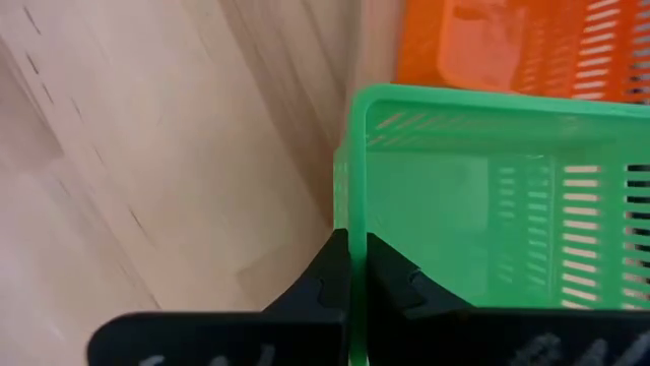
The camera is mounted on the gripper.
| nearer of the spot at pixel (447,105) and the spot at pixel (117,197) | The spot at pixel (447,105). |
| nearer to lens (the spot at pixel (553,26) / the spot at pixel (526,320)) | The spot at pixel (526,320). |
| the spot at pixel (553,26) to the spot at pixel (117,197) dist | 12.2 inches. |
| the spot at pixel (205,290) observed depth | 8.1 inches. |
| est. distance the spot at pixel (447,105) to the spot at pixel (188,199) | 6.2 inches. |
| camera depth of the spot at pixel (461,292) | 7.1 inches. |
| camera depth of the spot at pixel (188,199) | 7.8 inches. |
